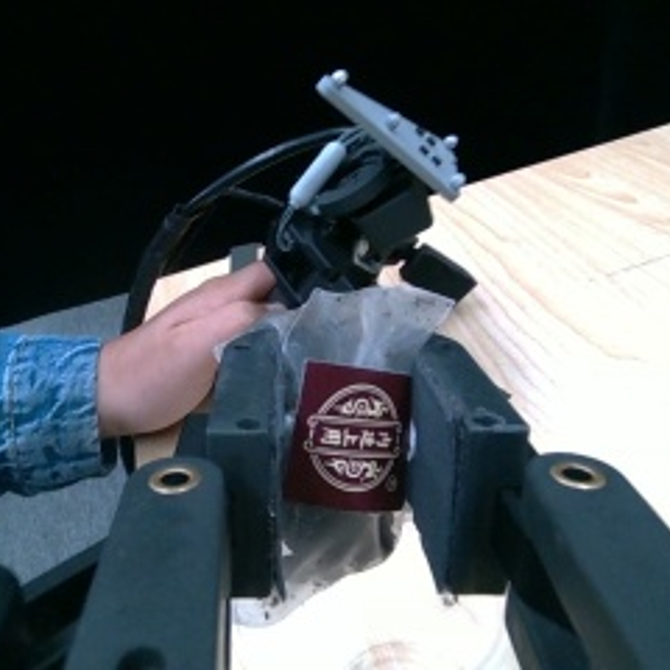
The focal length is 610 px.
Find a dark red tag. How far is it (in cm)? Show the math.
Location: (347, 459)
Edges: (341, 509), (363, 368)
Size in pixels = √((363 − 341)² + (509 − 368)²) = 143 px
Physical size ≈ 2.1 cm
Distance = focal length × physical size ÷ size in pixels = 610 × 2.1 ÷ 143 = 9.0 cm
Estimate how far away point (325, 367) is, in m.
0.09
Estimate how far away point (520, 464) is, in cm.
7.3
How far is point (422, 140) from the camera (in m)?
0.25
